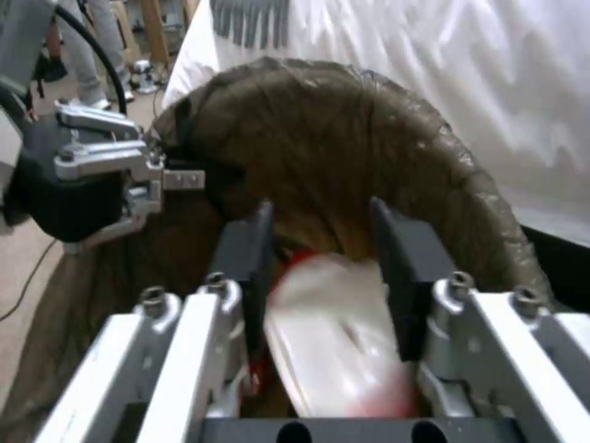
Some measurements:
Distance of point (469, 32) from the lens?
0.388 meters
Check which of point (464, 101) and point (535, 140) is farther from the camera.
point (464, 101)
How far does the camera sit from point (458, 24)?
0.397 meters
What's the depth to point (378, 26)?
0.504 meters
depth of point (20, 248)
1.002 meters
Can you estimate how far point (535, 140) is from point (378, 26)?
0.274 meters
